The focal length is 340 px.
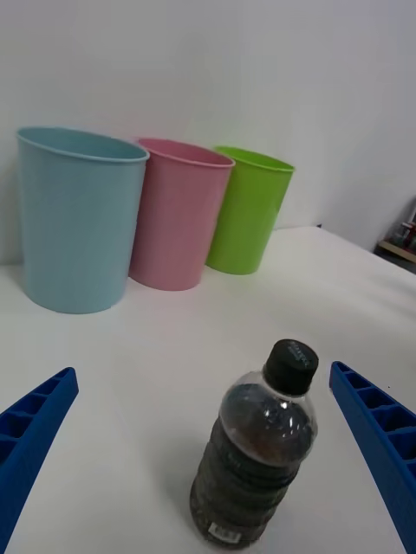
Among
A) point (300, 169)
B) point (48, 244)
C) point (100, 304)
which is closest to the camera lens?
point (48, 244)

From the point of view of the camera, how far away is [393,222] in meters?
1.645

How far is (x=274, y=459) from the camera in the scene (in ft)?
0.701

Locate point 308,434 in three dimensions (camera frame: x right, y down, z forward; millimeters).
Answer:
(66, 101, 220)

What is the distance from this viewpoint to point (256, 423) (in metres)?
0.215

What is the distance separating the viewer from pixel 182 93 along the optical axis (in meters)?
0.598

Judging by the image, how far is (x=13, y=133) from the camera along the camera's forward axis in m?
0.470

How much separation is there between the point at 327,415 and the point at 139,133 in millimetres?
525

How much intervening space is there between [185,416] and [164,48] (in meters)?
0.549

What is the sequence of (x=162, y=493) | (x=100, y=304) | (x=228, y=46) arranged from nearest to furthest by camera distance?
1. (x=162, y=493)
2. (x=100, y=304)
3. (x=228, y=46)

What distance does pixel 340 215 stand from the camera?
1.240 metres

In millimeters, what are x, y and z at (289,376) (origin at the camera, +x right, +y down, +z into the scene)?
(50, 59, 204)

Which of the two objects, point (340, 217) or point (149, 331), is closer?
point (149, 331)

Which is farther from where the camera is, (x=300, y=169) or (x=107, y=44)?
(x=300, y=169)

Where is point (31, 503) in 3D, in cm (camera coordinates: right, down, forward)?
(-13.8, 17.7, 26.5)

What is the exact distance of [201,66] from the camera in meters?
0.594

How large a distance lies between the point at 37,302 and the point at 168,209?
23.2cm

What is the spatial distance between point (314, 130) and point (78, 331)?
775mm

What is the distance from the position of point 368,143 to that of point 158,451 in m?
1.135

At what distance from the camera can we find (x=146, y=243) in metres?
0.554

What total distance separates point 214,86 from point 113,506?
65.7 cm

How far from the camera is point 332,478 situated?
34.6cm

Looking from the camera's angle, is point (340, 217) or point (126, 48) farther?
point (340, 217)
